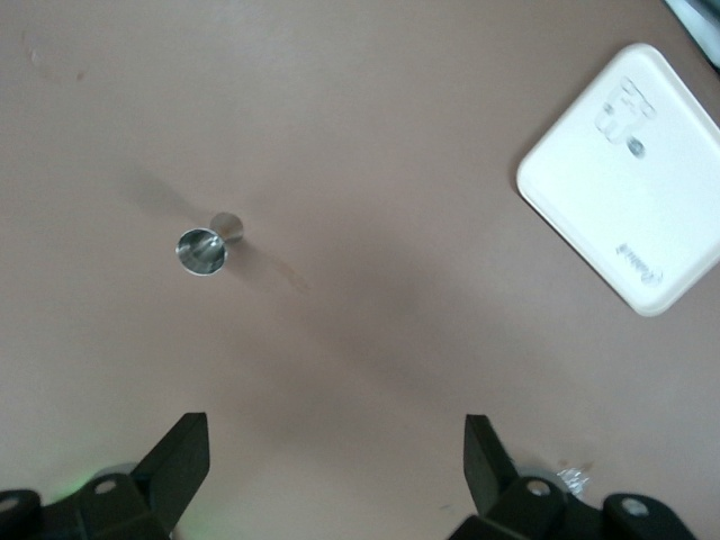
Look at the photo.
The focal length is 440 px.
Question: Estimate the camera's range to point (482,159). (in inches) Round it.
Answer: 21

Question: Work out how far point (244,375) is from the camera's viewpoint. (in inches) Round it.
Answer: 23

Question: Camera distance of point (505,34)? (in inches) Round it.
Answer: 20

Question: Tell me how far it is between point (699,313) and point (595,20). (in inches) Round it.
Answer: 17

